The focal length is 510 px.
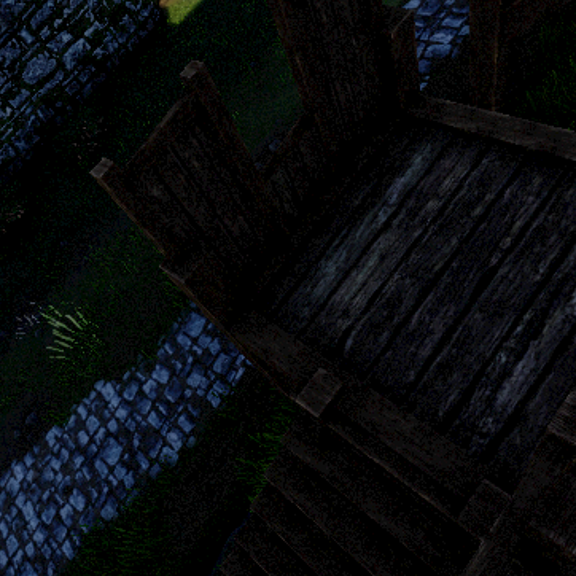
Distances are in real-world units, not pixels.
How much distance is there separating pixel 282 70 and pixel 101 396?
947 cm

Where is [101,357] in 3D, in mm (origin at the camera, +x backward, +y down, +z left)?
(-10107, 1442, 3909)

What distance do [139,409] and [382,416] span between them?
20.5 feet

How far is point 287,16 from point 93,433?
8.34 metres

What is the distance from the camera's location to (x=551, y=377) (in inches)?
164

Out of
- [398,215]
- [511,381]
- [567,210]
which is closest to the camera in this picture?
[511,381]

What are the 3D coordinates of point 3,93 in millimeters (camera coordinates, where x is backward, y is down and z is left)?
(-14838, -6103, 8933)

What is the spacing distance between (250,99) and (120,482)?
993 cm

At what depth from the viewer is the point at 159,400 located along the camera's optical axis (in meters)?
9.12

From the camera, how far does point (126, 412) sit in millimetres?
9335

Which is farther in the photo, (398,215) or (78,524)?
(78,524)

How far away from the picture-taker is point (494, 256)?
474 centimetres

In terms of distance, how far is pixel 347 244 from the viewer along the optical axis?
521 cm

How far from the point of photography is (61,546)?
8.87m

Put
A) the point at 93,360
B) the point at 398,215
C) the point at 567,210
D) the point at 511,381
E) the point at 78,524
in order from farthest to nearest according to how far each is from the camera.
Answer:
1. the point at 93,360
2. the point at 78,524
3. the point at 398,215
4. the point at 567,210
5. the point at 511,381

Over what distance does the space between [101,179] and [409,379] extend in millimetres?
2925

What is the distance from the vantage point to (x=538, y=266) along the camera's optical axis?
4597 mm

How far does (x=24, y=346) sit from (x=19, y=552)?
4616 millimetres

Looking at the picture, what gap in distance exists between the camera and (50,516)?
920cm

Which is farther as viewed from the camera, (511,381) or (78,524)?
(78,524)

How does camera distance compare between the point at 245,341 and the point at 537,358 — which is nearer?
the point at 537,358

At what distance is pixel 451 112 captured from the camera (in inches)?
218

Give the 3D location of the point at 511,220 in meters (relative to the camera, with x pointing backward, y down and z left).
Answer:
(-4.86, -0.60, -1.95)
